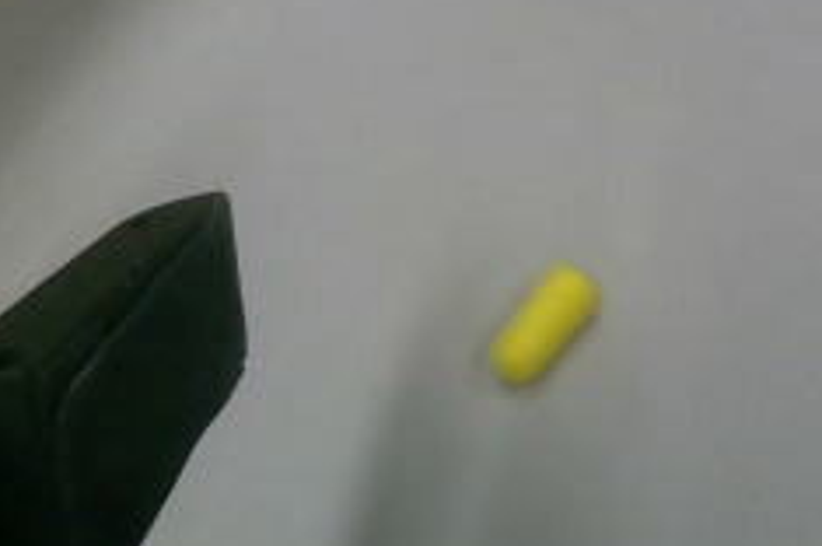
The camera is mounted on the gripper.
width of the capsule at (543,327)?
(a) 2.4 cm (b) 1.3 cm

(b) 1.3 cm

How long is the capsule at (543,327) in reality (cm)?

2.6 cm.

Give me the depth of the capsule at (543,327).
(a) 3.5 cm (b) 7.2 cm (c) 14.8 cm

(c) 14.8 cm

